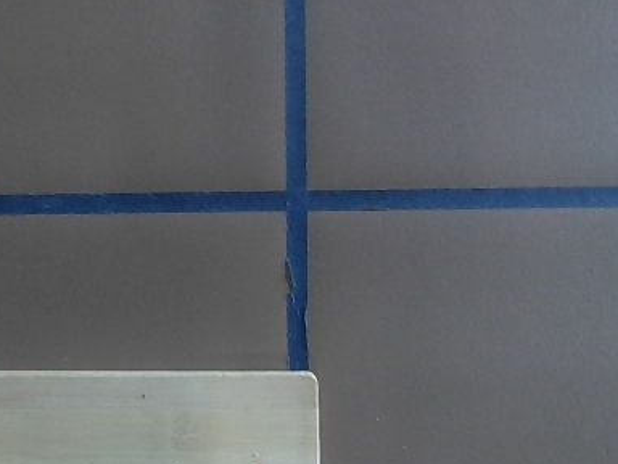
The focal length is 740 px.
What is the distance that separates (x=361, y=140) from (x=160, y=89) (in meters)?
0.104

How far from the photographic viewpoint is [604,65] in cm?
38.6

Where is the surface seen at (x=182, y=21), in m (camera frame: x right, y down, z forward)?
(-0.064, -0.107, 0.377)

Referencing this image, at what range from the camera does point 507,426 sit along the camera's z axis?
0.367m

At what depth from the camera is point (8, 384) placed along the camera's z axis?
345 mm

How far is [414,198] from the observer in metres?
0.374

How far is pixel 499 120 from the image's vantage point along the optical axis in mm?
380

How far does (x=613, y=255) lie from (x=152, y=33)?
25.5cm

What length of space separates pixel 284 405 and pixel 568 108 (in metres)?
0.203

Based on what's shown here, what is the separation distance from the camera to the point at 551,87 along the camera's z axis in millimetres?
383

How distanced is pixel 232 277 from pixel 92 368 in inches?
3.22

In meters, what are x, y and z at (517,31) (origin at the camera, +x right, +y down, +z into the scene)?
(0.104, -0.100, 0.385)

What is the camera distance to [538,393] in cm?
36.9

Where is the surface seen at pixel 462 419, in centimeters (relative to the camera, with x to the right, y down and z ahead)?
(7.4, 9.1, 36.6)

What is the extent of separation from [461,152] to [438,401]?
0.404ft

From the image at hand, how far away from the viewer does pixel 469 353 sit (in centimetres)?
36.9

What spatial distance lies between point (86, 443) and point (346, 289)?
146 mm

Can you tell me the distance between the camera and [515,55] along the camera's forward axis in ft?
1.260
